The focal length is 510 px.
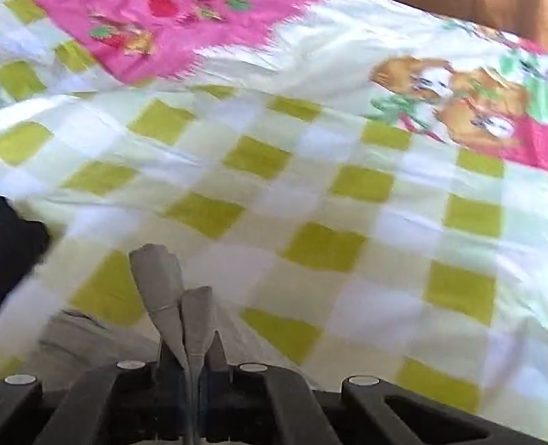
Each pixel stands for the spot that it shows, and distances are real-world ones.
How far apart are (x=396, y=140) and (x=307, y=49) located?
1.026ft

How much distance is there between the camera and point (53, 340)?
299 mm

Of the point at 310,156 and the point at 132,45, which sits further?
the point at 132,45

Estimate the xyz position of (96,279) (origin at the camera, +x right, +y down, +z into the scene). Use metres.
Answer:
(-0.128, 0.042, 0.354)

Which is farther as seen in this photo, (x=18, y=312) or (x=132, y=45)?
(x=132, y=45)

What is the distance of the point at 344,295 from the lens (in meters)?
0.35

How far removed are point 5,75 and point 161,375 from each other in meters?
0.58

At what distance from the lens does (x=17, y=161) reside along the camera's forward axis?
46.5 cm

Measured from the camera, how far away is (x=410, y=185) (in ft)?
1.62

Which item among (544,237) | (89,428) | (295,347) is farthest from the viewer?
(544,237)

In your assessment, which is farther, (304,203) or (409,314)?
(304,203)

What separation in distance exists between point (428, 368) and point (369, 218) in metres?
0.17

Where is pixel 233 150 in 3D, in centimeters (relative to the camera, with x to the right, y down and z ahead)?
(-4.1, -7.5, 52.7)

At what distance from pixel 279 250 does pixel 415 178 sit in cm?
18.8

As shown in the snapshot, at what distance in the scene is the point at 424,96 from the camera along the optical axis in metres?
0.69

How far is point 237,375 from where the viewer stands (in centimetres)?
10.1

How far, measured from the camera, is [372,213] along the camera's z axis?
44.7 cm

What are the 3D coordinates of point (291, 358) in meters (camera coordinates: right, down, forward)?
(0.012, 0.083, 0.307)

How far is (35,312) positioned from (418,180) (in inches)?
14.72

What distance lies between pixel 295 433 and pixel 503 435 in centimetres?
3.4

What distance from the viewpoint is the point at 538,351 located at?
319 mm

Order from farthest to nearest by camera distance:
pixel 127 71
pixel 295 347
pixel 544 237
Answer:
pixel 127 71
pixel 544 237
pixel 295 347

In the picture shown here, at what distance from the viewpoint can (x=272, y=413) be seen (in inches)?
3.20
